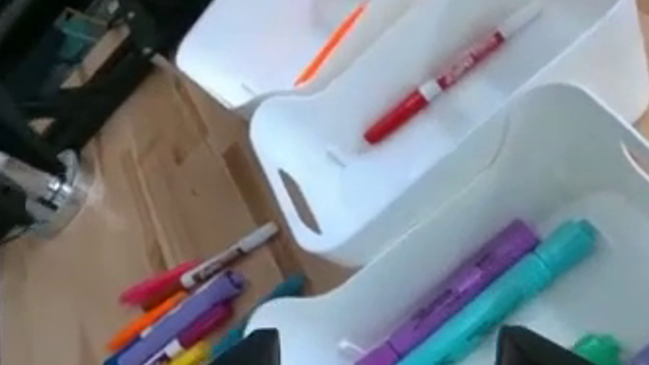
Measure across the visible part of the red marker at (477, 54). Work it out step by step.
Physical span: about 13.2 cm
Opposite edges: (367, 139), (540, 6)
Span in pixels = sqrt((540 - 367)^2 + (139 - 6)^2) = 218 px
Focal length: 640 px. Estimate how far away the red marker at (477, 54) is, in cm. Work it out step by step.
Depth = focal length * physical span / span in pixels = 640 * 13.2 / 218 = 38.8 cm
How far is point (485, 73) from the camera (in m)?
0.395
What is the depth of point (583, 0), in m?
0.343
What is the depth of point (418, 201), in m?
0.295
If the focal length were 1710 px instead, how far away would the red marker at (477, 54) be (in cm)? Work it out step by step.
Depth = focal length * physical span / span in pixels = 1710 * 13.2 / 218 = 103.5 cm
